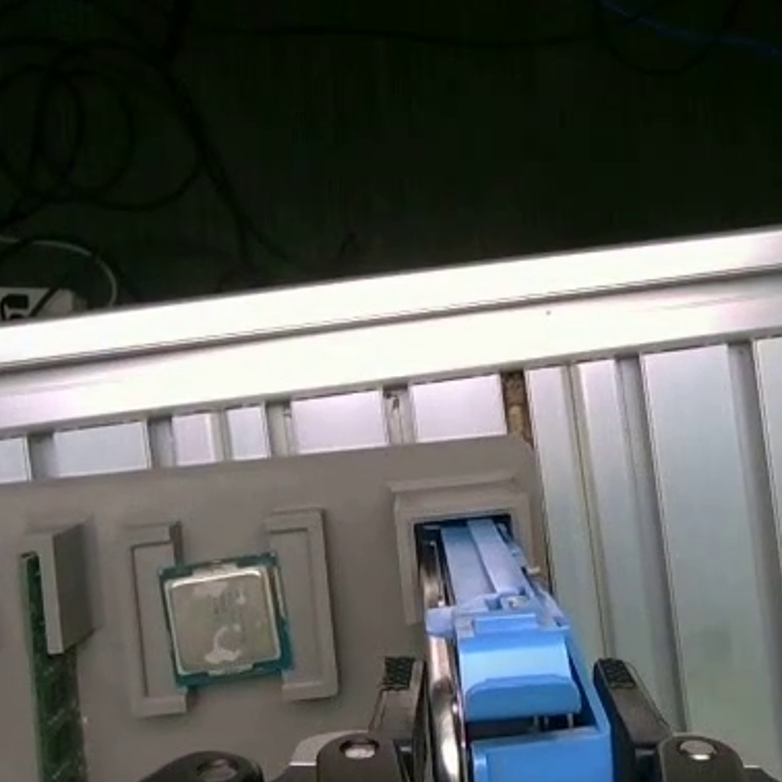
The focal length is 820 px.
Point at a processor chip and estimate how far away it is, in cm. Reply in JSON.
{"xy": [224, 611], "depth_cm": 25.4}
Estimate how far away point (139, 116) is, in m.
1.089
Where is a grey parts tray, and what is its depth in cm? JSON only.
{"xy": [209, 495], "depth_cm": 26.7}
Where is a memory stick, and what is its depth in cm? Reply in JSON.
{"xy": [46, 681], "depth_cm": 24.2}
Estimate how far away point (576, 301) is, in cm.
28.2
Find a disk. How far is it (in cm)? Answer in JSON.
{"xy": [509, 689], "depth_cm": 11.8}
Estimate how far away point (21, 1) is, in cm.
108.5
